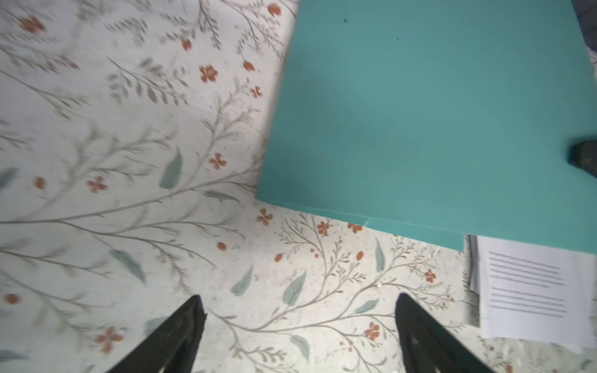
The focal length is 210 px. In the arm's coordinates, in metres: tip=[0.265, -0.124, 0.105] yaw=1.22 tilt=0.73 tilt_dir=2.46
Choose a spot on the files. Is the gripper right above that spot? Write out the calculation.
Files: pixel (529, 291)
Where the gripper would land: (266, 273)
Gap right in the image ≈ 0.338 m
Gap up in the image ≈ -0.035 m
Image right, in the arm's axes = (cos(yaw), sin(yaw)) = (cos(1.22), sin(1.22)) = (0.344, 0.939)
Image up, in the arm's axes = (-sin(yaw), cos(yaw)) = (-0.939, 0.344)
Move = gap right * image right + gap up * image up = 0.338 * (0.344, 0.939) + (-0.035) * (-0.939, 0.344) = (0.149, 0.305) m
Target = tip + move = (0.265, -0.124) + (0.149, 0.305) = (0.414, 0.181) m
Length of the move = sqrt(0.149^2 + 0.305^2) = 0.339 m
Lined up (within 0.02 m)? 0.339 >= 0.02, so no
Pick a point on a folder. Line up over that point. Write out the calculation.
Folder: pixel (420, 129)
Where the gripper would land: (266, 273)
Gap right in the image ≈ 0.116 m
Gap up in the image ≈ 0.112 m
Image right, in the arm's axes = (cos(yaw), sin(yaw)) = (cos(1.22), sin(1.22)) = (0.344, 0.939)
Image up, in the arm's axes = (-sin(yaw), cos(yaw)) = (-0.939, 0.344)
Move = gap right * image right + gap up * image up = 0.116 * (0.344, 0.939) + 0.112 * (-0.939, 0.344) = (-0.065, 0.147) m
Target = tip + move = (0.265, -0.124) + (-0.065, 0.147) = (0.200, 0.023) m
Length of the move = sqrt((-0.065)^2 + 0.147^2) = 0.161 m
Lined up before moving (within 0.02 m)? 0.161 >= 0.02, so no
